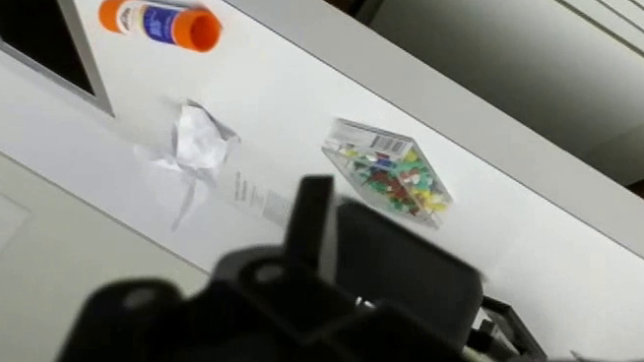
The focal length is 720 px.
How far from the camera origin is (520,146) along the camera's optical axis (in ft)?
1.554

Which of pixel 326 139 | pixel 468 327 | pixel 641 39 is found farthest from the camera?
pixel 468 327

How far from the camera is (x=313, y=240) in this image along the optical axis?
131mm

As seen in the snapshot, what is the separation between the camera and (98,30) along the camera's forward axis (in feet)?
2.123

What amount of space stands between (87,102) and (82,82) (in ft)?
0.266

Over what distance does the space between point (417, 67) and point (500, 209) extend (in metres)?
0.124

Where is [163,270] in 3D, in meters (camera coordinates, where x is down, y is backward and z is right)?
(0.122, -1.047, -0.217)

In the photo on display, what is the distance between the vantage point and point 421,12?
0.542 meters

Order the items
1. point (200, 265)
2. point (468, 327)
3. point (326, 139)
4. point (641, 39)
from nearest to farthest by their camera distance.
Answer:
point (641, 39), point (326, 139), point (468, 327), point (200, 265)

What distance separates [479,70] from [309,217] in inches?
18.43

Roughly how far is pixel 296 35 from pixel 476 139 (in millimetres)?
136

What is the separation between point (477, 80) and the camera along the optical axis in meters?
0.590

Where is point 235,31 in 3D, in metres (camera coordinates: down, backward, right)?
(-0.102, -0.492, -0.058)

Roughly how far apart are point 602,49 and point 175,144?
1.312ft

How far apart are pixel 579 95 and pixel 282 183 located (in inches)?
13.05

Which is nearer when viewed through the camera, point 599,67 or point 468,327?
point 599,67

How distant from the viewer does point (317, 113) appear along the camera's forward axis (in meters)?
0.540

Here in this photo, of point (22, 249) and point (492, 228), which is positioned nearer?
point (492, 228)

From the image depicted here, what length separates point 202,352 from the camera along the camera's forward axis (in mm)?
116

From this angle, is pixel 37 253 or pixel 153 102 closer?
pixel 153 102

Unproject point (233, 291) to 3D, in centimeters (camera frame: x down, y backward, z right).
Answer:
(1.7, -11.6, -1.3)

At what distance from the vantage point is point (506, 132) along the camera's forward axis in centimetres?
47.5

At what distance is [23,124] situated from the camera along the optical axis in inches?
39.75
